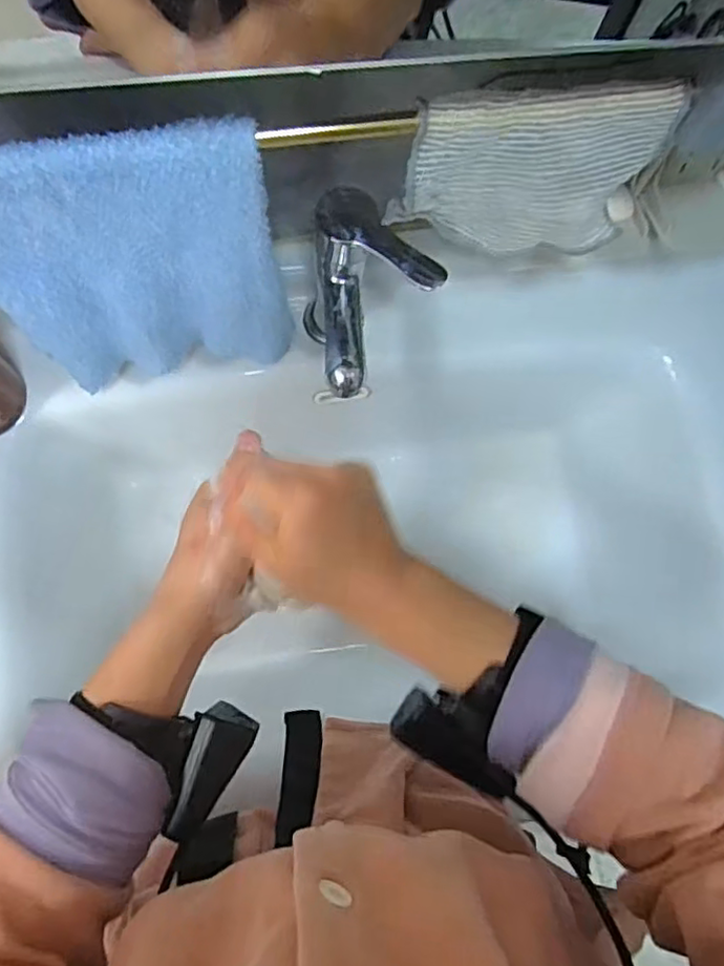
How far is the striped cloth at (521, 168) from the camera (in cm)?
35.4
